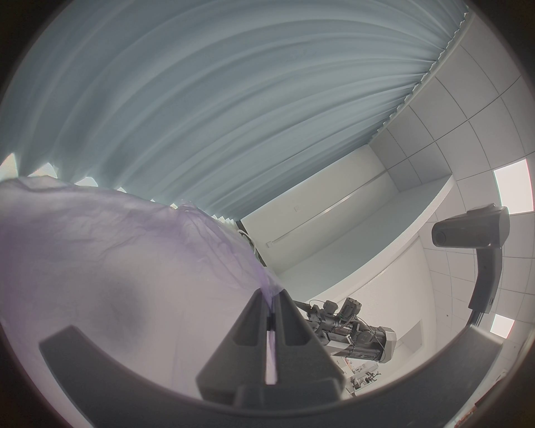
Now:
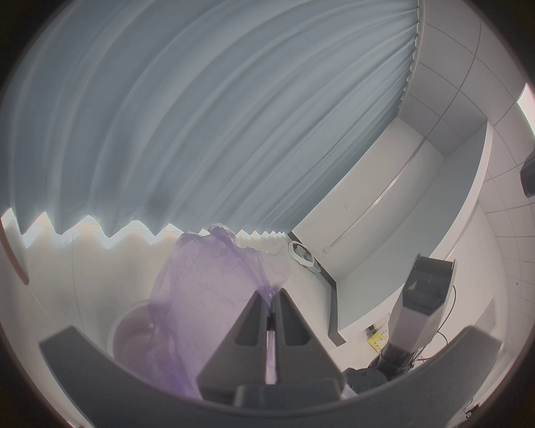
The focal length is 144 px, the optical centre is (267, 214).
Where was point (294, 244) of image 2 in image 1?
[240, 233]
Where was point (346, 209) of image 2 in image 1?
[296, 211]
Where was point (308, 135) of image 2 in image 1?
[275, 136]
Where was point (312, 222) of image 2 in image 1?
[262, 215]
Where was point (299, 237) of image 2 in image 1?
[246, 227]
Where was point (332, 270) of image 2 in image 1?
[271, 264]
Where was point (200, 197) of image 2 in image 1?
[156, 167]
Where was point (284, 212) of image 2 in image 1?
[236, 200]
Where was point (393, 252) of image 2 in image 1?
[328, 259]
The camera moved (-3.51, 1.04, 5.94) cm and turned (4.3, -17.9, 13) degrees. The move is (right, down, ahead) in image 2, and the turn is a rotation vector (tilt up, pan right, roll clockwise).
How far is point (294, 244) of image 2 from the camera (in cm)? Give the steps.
In image 1: (240, 233)
Lens distortion: small
Corrected for the turn = (240, 233) rotated by (-4.3, 17.9, -13) degrees = (291, 245)
Parallax in x = 291 − 294 = -3 px, too small to triangulate
Estimated depth ≈ 188.5 cm
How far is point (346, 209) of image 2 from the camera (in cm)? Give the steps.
In image 1: (296, 211)
Lens distortion: too large to triangulate
Estimated depth ≈ 185.6 cm
